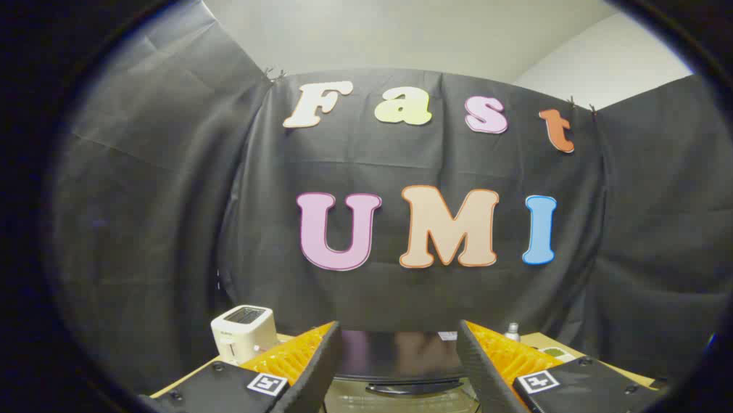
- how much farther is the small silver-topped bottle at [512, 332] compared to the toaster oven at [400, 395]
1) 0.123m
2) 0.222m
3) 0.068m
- 2
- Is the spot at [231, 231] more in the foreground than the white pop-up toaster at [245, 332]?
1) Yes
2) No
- 2
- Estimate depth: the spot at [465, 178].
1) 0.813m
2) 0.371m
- 1
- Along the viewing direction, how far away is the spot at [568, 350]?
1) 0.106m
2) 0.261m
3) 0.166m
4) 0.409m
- 4
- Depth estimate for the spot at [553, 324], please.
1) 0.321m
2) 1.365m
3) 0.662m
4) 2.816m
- 3
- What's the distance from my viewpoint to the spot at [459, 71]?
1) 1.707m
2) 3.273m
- 1
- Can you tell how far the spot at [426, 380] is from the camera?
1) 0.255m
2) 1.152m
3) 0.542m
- 1
